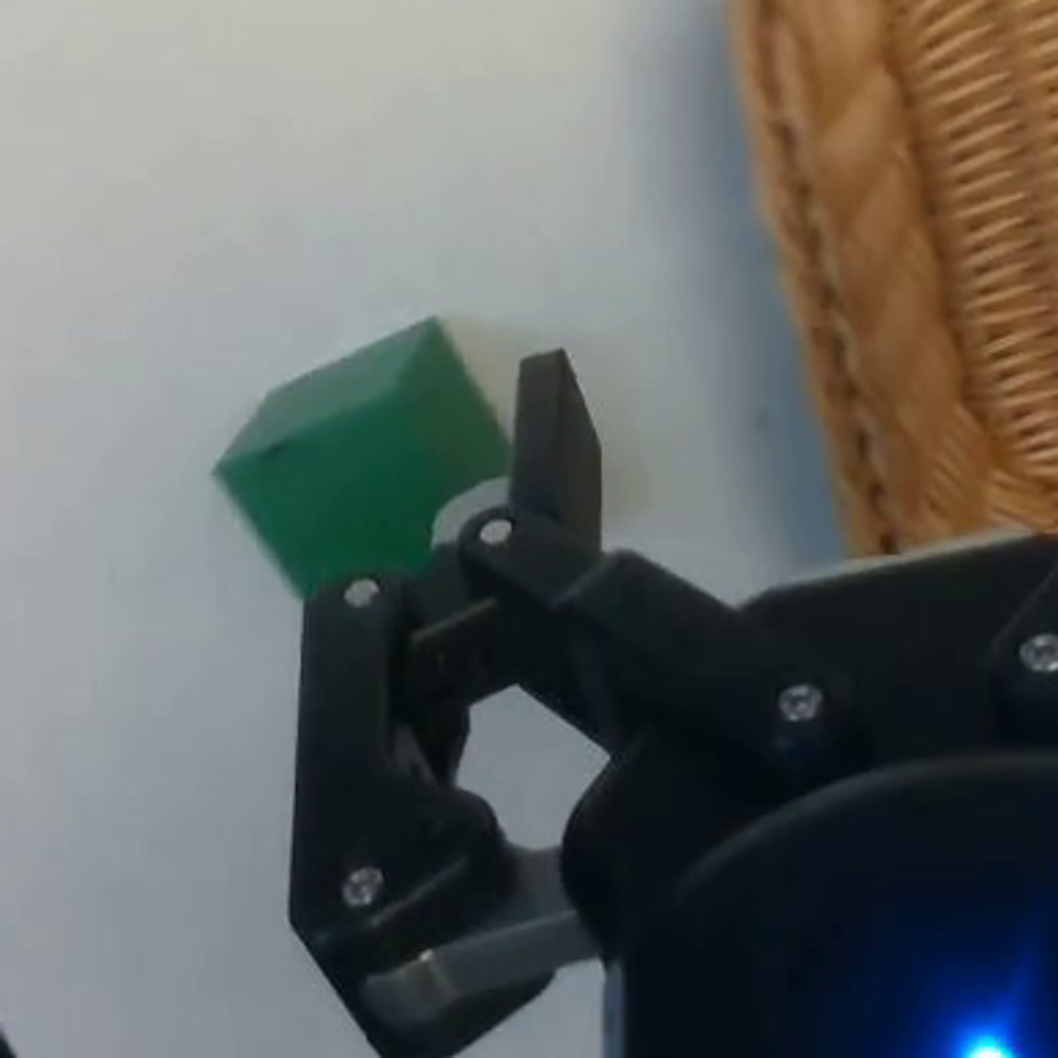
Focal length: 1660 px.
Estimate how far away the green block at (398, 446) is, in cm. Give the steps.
Physical size ~ 6.6 cm
Endpoints: (258, 531), (483, 396)
Size in pixels = sqrt((483 - 258)**2 + (531 - 396)**2) = 262 px
Distance = focal length * physical size / size in pixels = 1660 * 6.6 / 262 = 41.8 cm
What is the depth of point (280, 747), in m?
0.482
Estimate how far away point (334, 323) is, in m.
0.417
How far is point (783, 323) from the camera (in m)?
0.406
